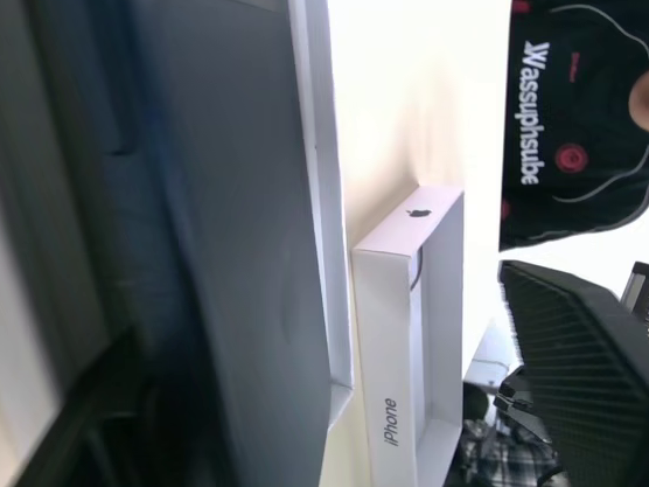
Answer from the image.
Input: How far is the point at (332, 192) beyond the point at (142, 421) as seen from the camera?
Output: 0.098 m.
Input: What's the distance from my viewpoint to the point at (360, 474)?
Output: 0.242 m.
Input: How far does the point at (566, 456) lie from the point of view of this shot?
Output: 0.073 m.
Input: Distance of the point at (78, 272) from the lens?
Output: 0.070 m.
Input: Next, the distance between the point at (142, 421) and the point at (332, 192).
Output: 0.110 m.
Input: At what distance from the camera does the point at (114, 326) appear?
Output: 0.071 m.
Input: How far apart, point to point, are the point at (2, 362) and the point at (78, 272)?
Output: 0.019 m.
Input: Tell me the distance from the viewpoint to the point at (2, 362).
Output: 0.072 m.
